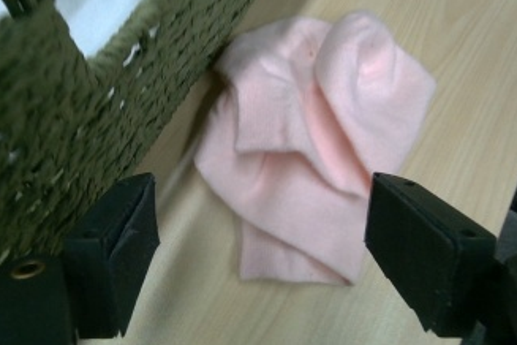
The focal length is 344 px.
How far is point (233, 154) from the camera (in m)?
0.152
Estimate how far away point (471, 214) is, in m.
0.173
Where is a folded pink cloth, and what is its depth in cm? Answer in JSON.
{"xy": [305, 151], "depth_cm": 14.1}
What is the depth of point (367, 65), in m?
0.167
